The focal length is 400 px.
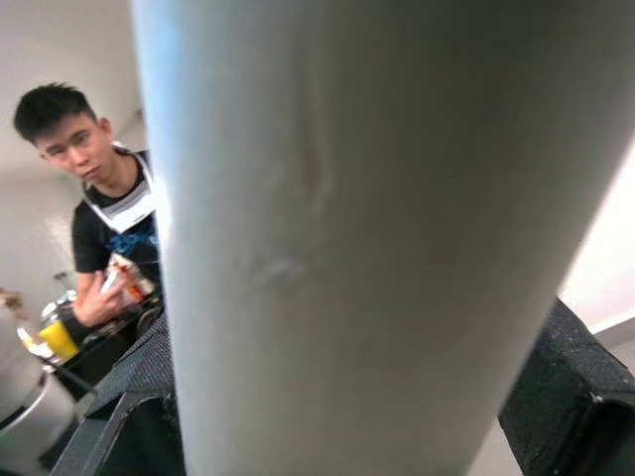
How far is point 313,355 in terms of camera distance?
0.049 meters

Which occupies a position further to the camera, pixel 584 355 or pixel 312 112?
pixel 584 355

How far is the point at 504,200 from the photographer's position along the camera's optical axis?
0.041 meters

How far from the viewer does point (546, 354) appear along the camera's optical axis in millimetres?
66

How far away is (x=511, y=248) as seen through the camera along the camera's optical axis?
4.4cm

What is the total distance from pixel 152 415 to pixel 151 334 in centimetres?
1.7

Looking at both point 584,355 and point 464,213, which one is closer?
point 464,213

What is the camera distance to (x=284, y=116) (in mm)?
46

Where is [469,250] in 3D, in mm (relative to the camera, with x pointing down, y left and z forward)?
(2, -16, 43)

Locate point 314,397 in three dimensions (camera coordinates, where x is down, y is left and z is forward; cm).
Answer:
(2.2, 0.1, 5.2)

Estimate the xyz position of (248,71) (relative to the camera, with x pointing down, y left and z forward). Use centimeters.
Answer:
(-1.8, 0.8, 4.6)

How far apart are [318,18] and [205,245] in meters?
0.032

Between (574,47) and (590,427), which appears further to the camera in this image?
(590,427)

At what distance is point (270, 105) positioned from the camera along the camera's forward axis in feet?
0.150

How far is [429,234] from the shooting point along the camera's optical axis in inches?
1.64

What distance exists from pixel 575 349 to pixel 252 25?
68mm

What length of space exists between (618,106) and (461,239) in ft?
0.065

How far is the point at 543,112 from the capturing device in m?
0.038

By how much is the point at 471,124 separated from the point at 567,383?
1.89 inches

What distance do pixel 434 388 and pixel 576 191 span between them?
0.029 metres

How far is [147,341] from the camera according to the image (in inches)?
2.87
